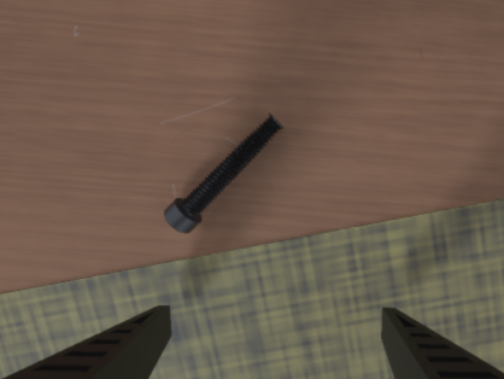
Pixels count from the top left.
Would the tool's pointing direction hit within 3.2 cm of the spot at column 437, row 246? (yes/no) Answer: no
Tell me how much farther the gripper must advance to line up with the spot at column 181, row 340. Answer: 0.7 cm
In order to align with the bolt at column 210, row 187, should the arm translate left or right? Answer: left
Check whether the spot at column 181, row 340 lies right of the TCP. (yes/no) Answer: no
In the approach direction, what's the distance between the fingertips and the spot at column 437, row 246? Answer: 1.1 cm
